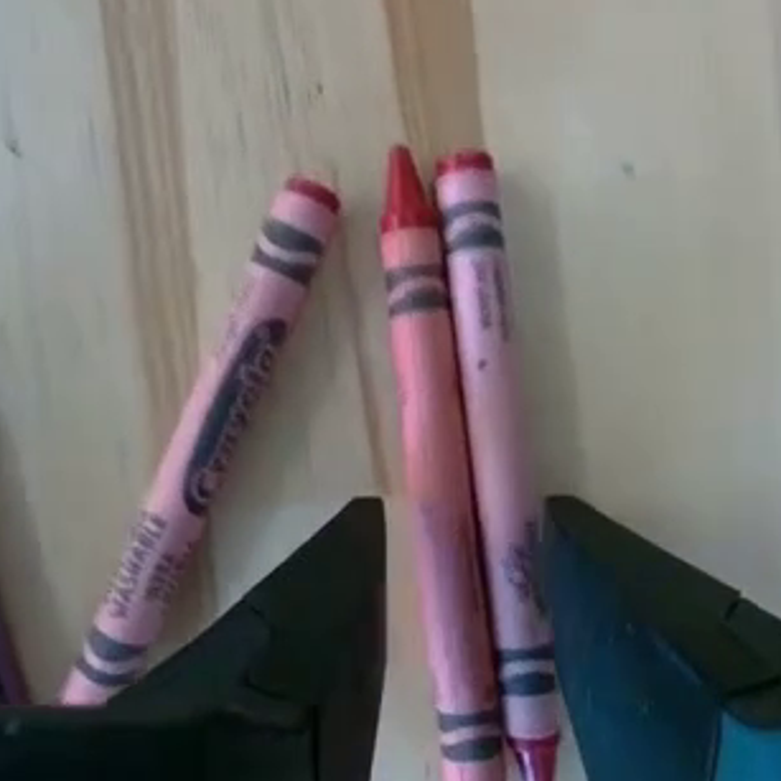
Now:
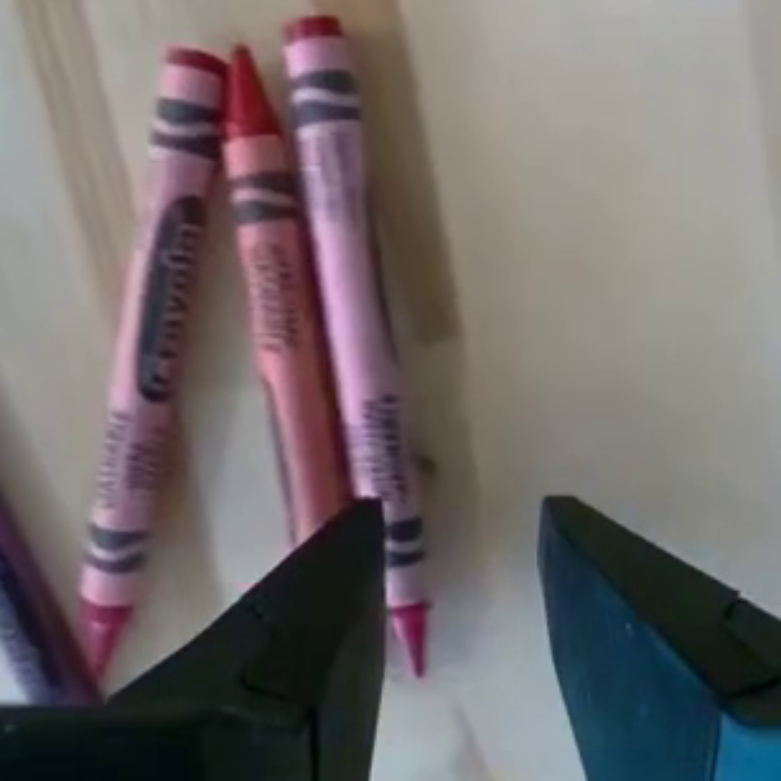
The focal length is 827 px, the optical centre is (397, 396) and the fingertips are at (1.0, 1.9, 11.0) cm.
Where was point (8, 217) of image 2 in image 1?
[60, 303]
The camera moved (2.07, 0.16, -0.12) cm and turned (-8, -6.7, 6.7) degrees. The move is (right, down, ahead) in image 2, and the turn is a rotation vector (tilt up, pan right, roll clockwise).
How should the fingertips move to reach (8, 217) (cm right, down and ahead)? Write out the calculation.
Match in image 1: (60, 303)
Lens distortion: small
Without the rotation = (60, 303) rotated by (8, 6.7, -6.7) degrees = (147, 224)
Parallax in x = 147 − 8 = 139 px
Pixels from centre = 147 − 397 = -250 px
Depth = (focal length × move right − pixels from centre × move ahead) / parallax = (827 × 2.07 − (-250) × (-0.12)) / 139 = (1711.89 − 30) / 139 = 1681.89 / 139 = 12.1 cm
Right of the camera = (x − centre x) × depth / focal length = (8 − 397) × 12.1 / 827 = -5.7 cm
Down from the camera = (y − centre y) × depth / focal length = (217 − 396) × 12.1 / 827 = -2.6 cm
Offset = (right, down, depth) − fingertips = (-5.7, -2.6, 12.1) − (1.0, 1.9, 11.0) = (-6.7, -4.5, 1.1) cm
Between the fingers? no
